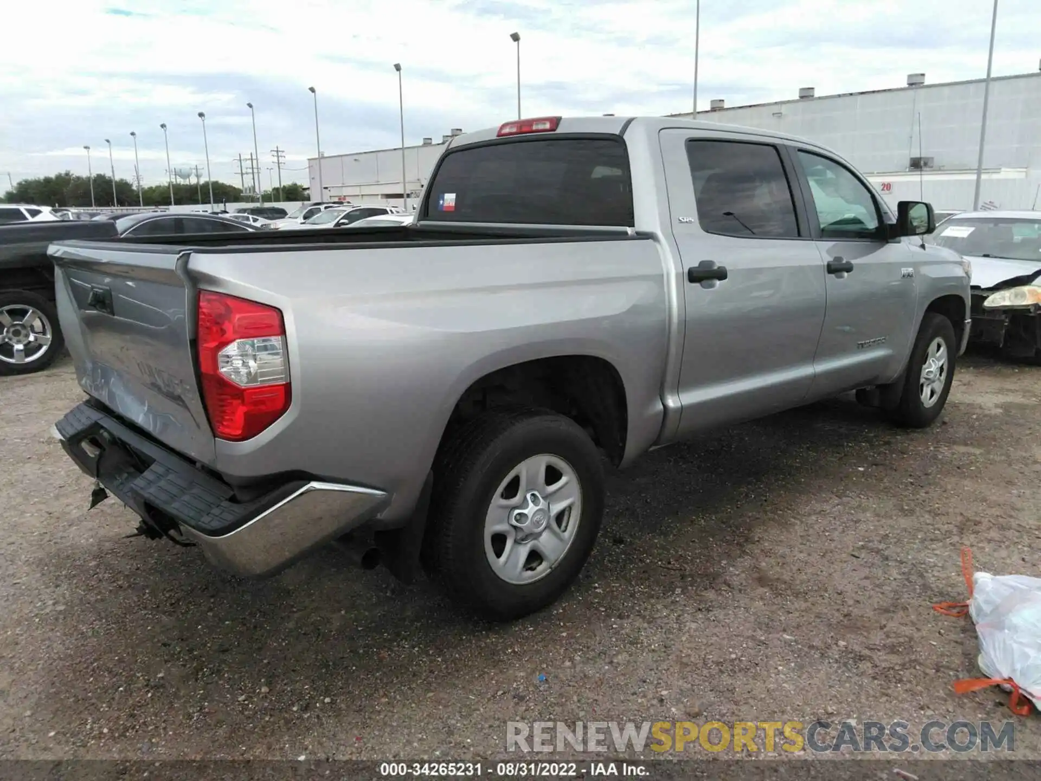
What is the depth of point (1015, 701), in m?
2.547
